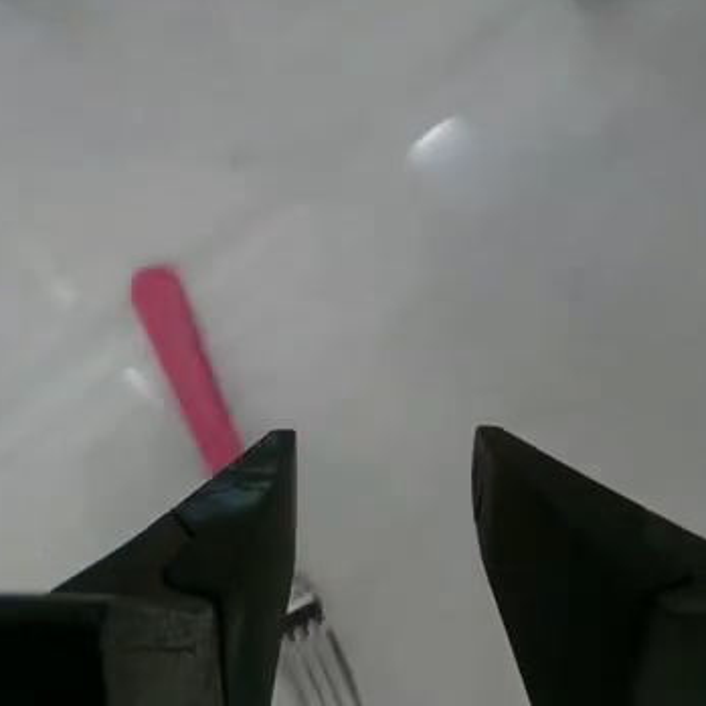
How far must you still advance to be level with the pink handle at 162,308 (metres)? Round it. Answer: around 0.15 metres
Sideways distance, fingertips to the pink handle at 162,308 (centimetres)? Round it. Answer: left: 7 centimetres
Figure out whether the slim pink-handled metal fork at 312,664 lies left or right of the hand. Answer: left
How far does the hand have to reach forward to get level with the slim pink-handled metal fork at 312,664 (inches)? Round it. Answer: around 4 inches
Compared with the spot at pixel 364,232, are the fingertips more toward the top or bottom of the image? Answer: bottom
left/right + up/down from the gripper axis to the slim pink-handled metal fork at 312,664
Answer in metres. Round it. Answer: left: 0.01 metres, down: 0.15 metres
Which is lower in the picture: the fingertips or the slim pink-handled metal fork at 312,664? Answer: the slim pink-handled metal fork at 312,664
